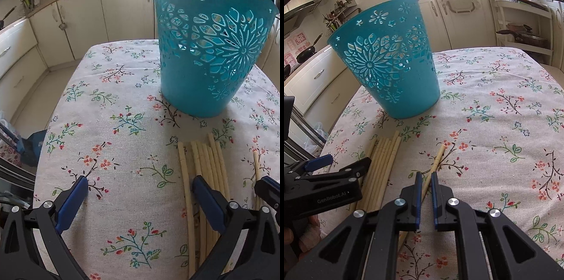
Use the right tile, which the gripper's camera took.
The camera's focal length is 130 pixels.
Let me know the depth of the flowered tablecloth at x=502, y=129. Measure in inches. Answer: ~5.2 inches
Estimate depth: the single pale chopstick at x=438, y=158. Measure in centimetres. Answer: ~13.9 centimetres
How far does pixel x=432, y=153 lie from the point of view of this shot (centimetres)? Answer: ~14.7 centimetres
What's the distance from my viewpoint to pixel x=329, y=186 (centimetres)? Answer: ~8.1 centimetres
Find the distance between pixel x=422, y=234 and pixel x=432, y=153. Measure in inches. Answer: ~3.4 inches
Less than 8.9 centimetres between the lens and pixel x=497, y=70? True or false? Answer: false
